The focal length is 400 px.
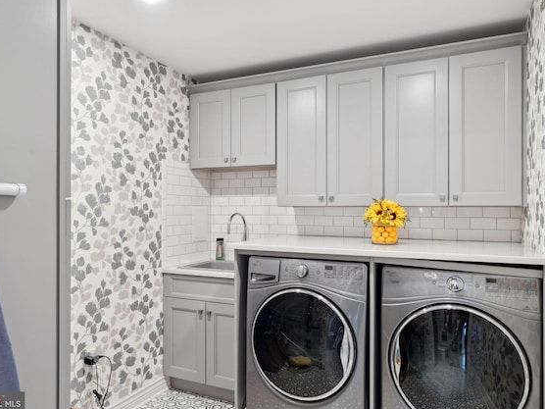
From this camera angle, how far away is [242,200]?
11.6 feet

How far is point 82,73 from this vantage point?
2457mm

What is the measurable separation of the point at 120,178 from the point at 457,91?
7.41ft

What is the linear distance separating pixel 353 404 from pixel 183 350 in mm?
1364

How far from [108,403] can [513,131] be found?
3.04 metres

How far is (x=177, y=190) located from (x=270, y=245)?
3.80ft

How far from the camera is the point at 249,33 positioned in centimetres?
260

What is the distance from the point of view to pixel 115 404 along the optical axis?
2.65 metres

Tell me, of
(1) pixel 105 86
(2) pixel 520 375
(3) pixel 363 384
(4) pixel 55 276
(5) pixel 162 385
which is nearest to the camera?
(4) pixel 55 276

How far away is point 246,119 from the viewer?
125 inches

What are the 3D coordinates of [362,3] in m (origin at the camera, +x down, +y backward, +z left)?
(-1.11, -2.21, -0.50)

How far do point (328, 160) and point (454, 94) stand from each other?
35.4 inches

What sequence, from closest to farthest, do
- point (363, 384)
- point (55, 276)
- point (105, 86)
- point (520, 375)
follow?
point (55, 276) → point (520, 375) → point (363, 384) → point (105, 86)

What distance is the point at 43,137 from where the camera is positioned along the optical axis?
34.8 inches

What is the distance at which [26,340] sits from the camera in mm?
841

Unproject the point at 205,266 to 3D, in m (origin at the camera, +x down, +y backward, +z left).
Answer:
(0.52, -3.38, 0.57)

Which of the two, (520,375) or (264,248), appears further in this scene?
(264,248)

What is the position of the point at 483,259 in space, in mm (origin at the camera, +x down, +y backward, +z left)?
(264, -1932, -1016)

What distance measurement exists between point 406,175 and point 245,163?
48.4 inches

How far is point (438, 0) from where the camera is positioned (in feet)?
7.16

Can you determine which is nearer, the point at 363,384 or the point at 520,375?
the point at 520,375

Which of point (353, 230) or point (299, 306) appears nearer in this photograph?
point (299, 306)

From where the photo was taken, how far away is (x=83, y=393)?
2.43m
